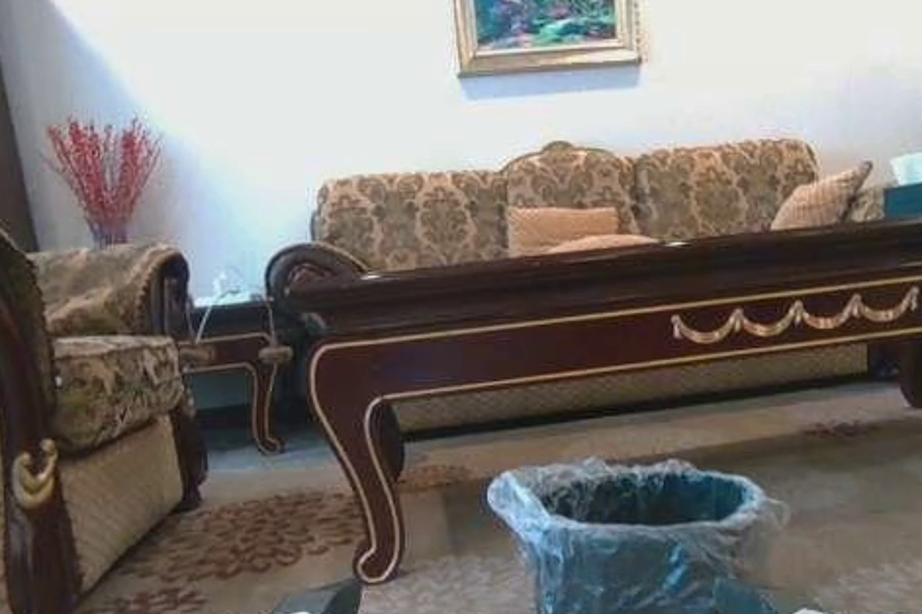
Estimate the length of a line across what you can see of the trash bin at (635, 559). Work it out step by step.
Real size ≈ 20.4 cm
Endpoints: (525, 559), (766, 559)
Apparent size = 766 - 525 = 241 px
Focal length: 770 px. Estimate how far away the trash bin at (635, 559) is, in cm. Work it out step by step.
Depth = focal length * real size / apparent size = 770 * 20.4 / 241 = 65.2 cm
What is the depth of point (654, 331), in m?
1.306
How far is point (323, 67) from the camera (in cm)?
317.2
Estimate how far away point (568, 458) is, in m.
2.040
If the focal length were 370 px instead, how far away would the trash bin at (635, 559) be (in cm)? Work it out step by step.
Depth = focal length * real size / apparent size = 370 * 20.4 / 241 = 31.3 cm
